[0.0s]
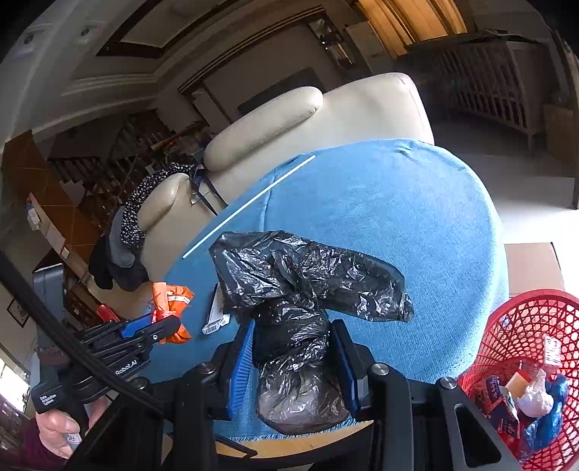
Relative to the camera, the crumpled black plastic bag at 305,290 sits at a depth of 12.1 cm.
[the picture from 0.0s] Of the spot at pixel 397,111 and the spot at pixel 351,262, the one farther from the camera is the spot at pixel 397,111.
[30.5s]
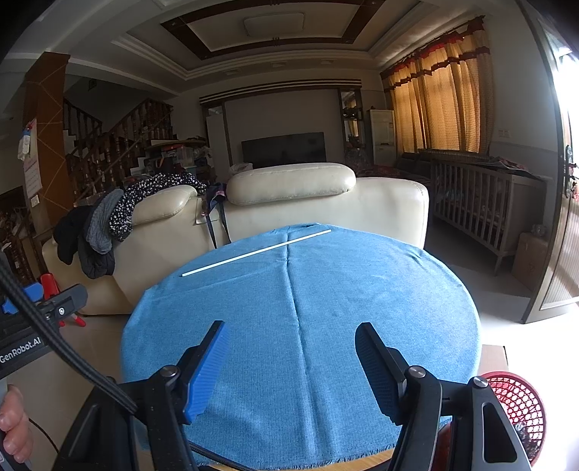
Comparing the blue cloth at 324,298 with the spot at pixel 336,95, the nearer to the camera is the blue cloth at 324,298.
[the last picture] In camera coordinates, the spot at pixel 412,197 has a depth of 89.8 cm.
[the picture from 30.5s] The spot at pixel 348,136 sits 449.8 cm from the camera.
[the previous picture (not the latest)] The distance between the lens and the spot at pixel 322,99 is 75.4 cm.
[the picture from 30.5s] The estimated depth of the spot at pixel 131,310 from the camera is 130.4 cm.
